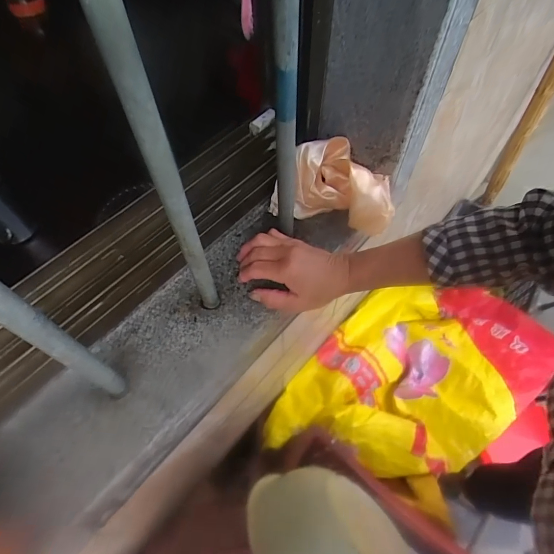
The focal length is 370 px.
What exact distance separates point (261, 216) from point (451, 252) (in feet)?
0.822

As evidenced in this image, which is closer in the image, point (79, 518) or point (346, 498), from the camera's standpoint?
point (79, 518)

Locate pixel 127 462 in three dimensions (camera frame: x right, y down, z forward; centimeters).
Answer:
(-15.6, 19.4, 38.2)

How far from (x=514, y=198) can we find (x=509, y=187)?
54 millimetres

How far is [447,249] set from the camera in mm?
398

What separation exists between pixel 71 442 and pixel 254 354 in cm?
21.2

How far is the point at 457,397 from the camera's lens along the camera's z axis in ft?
2.823

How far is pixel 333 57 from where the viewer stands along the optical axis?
16.53 inches

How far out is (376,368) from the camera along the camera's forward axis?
78.4 centimetres

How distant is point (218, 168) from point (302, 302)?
217mm

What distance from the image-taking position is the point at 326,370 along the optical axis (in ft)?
2.539

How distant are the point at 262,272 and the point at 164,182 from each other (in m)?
0.174

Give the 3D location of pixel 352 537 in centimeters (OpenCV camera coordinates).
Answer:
(7.4, 25.3, 35.5)

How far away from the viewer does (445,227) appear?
0.409 metres

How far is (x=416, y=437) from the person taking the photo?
0.730m

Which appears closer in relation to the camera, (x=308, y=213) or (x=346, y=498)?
(x=346, y=498)

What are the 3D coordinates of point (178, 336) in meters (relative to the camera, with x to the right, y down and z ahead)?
(-0.116, 0.070, 0.428)

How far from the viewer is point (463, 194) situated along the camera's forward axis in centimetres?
122.9

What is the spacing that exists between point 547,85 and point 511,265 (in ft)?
2.896

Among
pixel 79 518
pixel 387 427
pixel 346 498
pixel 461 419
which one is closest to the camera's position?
pixel 79 518

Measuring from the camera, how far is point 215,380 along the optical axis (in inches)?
17.36

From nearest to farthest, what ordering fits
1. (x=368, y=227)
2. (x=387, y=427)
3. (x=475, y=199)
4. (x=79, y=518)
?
(x=79, y=518)
(x=368, y=227)
(x=387, y=427)
(x=475, y=199)

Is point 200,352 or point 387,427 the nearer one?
point 200,352
